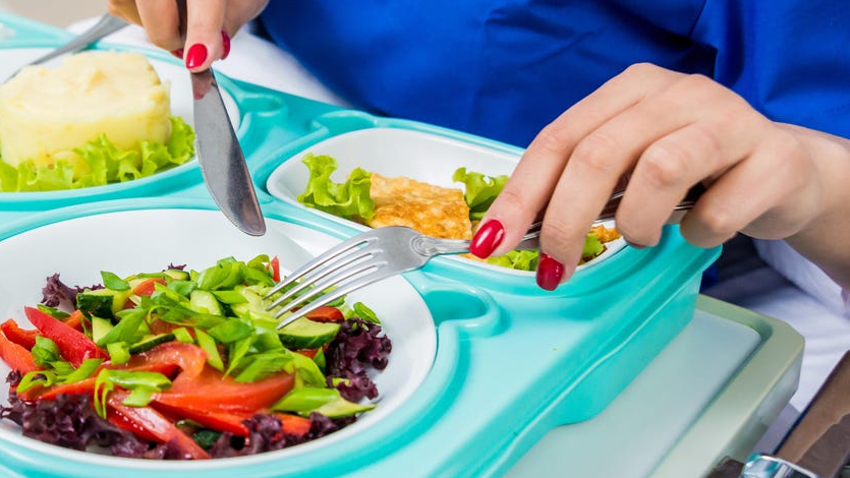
farther of the fork at 388,262 and the scoop of mashed potato: The scoop of mashed potato
the white plate at 122,253 rearward offset from the spot at pixel 670,130: 10.2 cm
the spot at pixel 196,219 depth: 76.8 cm
camera range to the spot at pixel 796,60: 80.0 cm
measured depth of the spot at pixel 561,69: 88.2 cm
range the scoop of mashed potato at 81,107 to the spot at pixel 196,219: 11.7 cm
distance the white plate at 122,253 to the fork at 388,262: 13.8 cm
